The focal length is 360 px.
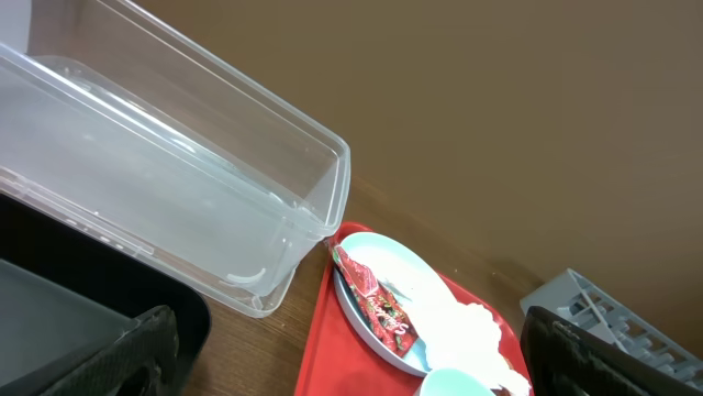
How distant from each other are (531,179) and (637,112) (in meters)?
0.178

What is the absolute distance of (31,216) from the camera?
0.680ft

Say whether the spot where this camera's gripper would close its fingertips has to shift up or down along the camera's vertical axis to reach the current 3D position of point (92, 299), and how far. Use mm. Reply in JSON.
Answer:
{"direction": "down", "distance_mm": 31}

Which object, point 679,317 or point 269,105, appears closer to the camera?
point 269,105

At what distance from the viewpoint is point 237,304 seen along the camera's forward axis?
281 millimetres

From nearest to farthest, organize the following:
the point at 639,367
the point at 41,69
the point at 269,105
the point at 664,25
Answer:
the point at 639,367
the point at 41,69
the point at 269,105
the point at 664,25

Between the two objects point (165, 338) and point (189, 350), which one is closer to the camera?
point (165, 338)

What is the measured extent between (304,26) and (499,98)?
12.45 inches

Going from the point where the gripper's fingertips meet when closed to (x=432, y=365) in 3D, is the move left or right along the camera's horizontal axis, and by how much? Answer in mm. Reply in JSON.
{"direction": "right", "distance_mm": 76}

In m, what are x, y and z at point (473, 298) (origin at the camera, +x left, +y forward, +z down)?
(-0.174, 0.509, 0.142)

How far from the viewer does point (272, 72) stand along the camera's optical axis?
0.566 meters

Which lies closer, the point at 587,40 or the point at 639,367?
the point at 639,367

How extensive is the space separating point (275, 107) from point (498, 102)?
358mm

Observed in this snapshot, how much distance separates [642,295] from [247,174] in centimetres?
77.7

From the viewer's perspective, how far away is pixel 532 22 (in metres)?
0.499

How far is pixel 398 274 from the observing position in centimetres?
44.5

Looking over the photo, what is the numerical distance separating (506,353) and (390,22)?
0.487 m

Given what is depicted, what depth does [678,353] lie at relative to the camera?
653 mm

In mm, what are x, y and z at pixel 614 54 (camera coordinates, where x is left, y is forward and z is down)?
(-377, 506, -208)

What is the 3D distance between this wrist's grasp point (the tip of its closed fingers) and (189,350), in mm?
170

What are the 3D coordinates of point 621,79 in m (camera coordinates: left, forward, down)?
(-0.398, 0.520, -0.176)

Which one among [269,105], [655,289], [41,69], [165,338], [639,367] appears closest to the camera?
[639,367]

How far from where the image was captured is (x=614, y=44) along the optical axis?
1.642 feet

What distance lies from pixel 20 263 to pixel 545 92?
62.9 centimetres

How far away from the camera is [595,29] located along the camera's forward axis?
19.45 inches

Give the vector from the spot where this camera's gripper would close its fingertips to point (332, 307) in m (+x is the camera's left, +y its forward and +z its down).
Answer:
(0.018, 0.251, 0.071)

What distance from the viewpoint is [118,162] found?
0.231 m
